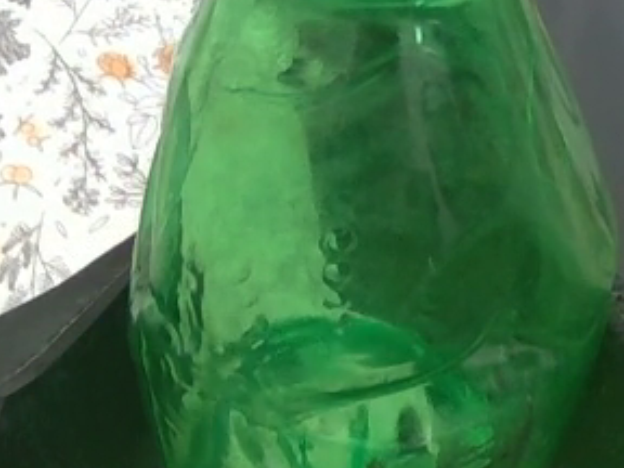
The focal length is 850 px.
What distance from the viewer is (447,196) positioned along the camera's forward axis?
78 millimetres

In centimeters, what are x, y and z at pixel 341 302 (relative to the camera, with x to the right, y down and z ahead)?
(0.3, 0.6, 8.2)

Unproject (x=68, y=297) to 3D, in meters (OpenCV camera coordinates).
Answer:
(-0.030, 0.008, 0.109)

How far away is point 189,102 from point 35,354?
0.103 ft

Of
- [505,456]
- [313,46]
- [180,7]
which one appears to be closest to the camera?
[313,46]

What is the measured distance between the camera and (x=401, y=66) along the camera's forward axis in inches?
2.88

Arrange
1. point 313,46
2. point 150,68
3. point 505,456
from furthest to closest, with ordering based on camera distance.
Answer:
point 150,68 > point 505,456 > point 313,46

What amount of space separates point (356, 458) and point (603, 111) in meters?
0.57

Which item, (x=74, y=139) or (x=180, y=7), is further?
(x=180, y=7)

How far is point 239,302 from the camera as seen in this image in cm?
8.4

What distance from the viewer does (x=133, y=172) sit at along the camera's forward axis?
46.5cm

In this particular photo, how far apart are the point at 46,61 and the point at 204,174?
43.7 cm

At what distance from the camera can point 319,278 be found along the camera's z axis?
0.08 meters

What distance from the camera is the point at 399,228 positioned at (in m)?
0.08

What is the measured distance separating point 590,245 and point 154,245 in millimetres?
47

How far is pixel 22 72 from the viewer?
1.568 ft

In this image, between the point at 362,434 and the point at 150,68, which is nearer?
the point at 362,434

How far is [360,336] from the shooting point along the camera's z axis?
8.3 cm

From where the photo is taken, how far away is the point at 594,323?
3.87 inches

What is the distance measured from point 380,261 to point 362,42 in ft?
0.07

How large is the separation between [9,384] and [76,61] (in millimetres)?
438

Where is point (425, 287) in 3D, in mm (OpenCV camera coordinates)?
(11, 5, 81)
